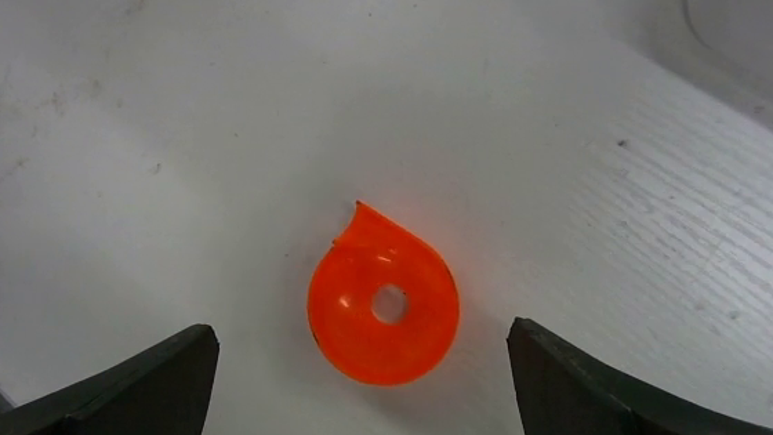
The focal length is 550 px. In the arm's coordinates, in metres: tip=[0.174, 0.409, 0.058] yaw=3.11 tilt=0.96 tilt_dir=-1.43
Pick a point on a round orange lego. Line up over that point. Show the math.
Round orange lego: at (383, 312)
Going straight down, the gripper lands at: (385, 329)
Offset right in the image ≈ -0.001 m
Offset up in the image ≈ 0.005 m
Image right, in the arm's axes = (cos(yaw), sin(yaw)) = (cos(3.11), sin(3.11)) = (-1.000, 0.032)
Image up, in the arm's axes = (-sin(yaw), cos(yaw)) = (-0.032, -1.000)
Move = offset right × image right + offset up × image up = -0.001 × (-1.000, 0.032) + 0.005 × (-0.032, -1.000) = (0.001, -0.005) m
Goal = tip + move = (0.174, 0.409) + (0.001, -0.005) = (0.175, 0.404) m
Distance to move = √(0.001² + (-0.005)²) = 0.005 m
Lined up already (within 0.02 m)? 0.005 < 0.02, so yes
